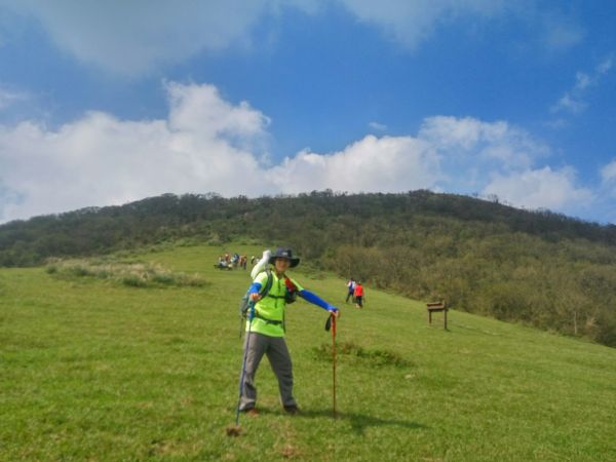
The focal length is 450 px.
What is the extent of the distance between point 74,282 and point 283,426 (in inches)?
1229

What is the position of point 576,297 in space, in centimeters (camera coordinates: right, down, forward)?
(3846, 949, 6400)

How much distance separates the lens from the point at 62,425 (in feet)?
23.9

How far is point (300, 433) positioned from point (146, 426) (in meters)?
2.64

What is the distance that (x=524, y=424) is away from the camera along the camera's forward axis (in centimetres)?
1016

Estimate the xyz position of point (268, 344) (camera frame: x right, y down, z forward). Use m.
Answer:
(-0.79, 2.27, 8.95)

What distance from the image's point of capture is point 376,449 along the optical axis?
766 cm

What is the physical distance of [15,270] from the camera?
44094mm

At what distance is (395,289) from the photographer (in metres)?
76.7

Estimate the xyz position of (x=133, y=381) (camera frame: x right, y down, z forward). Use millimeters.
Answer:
(-4050, 3501, 10398)

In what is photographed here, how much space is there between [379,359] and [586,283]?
254 ft

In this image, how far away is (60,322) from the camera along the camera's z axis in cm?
1852

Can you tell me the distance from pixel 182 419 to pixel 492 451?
5.69 metres

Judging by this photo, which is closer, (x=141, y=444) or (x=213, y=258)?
(x=141, y=444)

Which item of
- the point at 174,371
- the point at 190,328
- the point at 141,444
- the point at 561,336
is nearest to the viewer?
the point at 141,444

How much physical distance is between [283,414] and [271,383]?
2.44 meters

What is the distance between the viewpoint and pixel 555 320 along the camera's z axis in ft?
208

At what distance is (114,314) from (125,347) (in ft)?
27.5

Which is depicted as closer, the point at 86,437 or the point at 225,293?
the point at 86,437

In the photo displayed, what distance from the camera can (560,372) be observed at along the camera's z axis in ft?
60.5

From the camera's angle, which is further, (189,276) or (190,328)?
(189,276)

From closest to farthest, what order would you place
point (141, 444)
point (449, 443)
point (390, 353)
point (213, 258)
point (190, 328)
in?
point (141, 444)
point (449, 443)
point (390, 353)
point (190, 328)
point (213, 258)

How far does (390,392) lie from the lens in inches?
458
